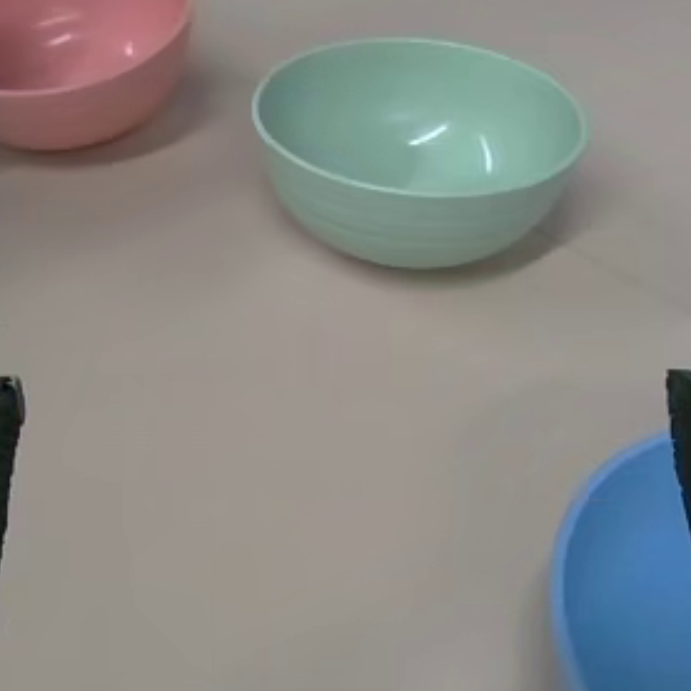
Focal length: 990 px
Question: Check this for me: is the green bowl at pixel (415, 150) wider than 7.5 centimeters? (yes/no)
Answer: Yes

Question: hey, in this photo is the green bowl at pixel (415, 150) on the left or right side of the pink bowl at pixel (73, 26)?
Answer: right

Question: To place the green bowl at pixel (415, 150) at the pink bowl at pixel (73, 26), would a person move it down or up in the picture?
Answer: up

